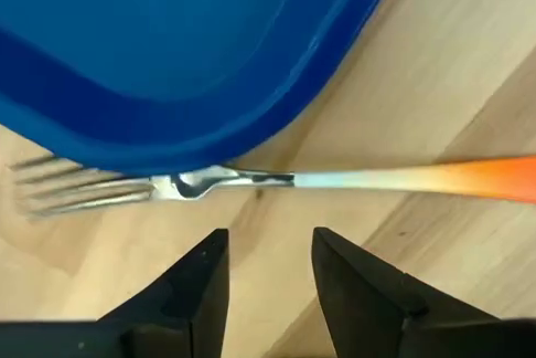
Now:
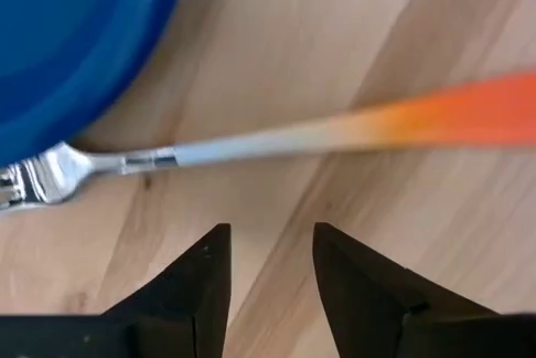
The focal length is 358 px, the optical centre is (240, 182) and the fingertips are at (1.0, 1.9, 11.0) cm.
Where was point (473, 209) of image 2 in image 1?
[525, 254]
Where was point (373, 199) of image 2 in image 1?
[440, 234]
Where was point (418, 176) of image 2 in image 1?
[482, 221]
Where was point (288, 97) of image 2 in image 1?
[385, 147]
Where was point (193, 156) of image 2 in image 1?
[307, 180]
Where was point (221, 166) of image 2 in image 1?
[326, 191]
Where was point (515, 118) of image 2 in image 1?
out of view
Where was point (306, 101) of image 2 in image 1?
[399, 151]
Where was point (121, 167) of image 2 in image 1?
[243, 180]
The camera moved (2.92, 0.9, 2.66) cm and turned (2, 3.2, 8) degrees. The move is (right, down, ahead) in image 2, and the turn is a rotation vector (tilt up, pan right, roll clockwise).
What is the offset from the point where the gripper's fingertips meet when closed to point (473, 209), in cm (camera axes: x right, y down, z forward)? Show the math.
Same point in image 1: (525, 254)
Lens distortion: small, but there's too little parallax to triangulate reliably
Estimated depth ≈ 11.3 cm
Right of the camera ≈ 7.5 cm
Down from the camera ≈ 0.9 cm
From the fingertips = (right, down, depth) - fingertips = (7.5, 0.9, 11.3) - (1.0, 1.9, 11.0) = (6.5, -1.0, 0.3) cm
Between the fingers? no
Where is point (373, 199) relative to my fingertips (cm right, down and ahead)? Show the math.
Same point in image 1: (440, 234)
Lens distortion: small
With the camera's turn undone = (440, 234) rotated by (-2, -3.2, -8) degrees = (421, 219)
Shift in x = 421 - 373 = 48 px
Pixels from centre = 421 - 240 = 181 px
Depth = (focal length × move right - pixels from centre × move ahead) / shift = (358 × 2.92 - 181 × 2.66) / 48 = (1045.36 - 481.46) / 48 = 563.9 / 48 = 11.7 cm
Right of the camera = (x - centre x) × depth / focal length = (373 - 240) × 11.7 / 358 = 4.3 cm
Down from the camera = (y - centre y) × depth / focal length = (199 - 182) × 11.7 / 358 = 0.6 cm
From the fingertips = (right, down, depth) - fingertips = (4.3, 0.6, 11.7) - (1.0, 1.9, 11.0) = (3.3, -1.3, 0.7) cm
Between the fingers? maybe
